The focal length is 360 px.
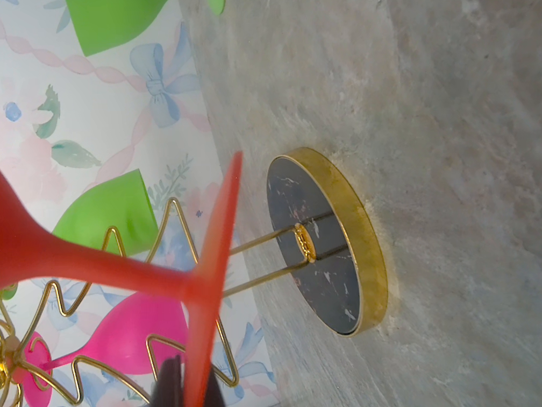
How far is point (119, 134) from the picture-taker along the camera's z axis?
2.001 ft

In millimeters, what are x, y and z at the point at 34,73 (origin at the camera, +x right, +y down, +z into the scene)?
(-405, -208, 532)

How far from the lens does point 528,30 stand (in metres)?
0.150

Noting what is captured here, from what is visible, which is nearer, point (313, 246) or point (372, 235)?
point (372, 235)

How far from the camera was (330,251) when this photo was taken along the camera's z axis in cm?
30.6

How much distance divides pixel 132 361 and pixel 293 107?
28.0 cm

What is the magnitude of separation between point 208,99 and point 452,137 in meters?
0.457

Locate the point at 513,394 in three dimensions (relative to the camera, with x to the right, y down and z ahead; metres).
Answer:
(0.114, 0.085, 0.220)

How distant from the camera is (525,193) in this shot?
6.86 inches

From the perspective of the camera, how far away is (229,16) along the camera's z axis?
1.285 feet

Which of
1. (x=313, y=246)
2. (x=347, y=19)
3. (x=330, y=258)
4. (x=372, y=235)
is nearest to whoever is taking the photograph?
(x=347, y=19)

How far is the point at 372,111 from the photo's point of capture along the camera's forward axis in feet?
0.780

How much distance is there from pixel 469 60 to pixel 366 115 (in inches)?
2.96

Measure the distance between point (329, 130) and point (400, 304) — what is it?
12.3cm

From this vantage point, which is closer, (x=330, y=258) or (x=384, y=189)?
(x=384, y=189)

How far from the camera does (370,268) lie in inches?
11.04

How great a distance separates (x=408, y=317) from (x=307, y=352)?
26.9 centimetres

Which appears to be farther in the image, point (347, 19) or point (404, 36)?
point (347, 19)

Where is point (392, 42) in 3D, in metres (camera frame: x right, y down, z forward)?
(0.061, -0.080, 0.205)

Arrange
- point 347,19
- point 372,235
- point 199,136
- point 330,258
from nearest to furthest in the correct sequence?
point 347,19, point 372,235, point 330,258, point 199,136

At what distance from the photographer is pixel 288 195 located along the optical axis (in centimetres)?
34.9

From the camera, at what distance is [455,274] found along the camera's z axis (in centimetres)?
22.6

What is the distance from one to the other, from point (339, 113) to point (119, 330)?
0.285 metres
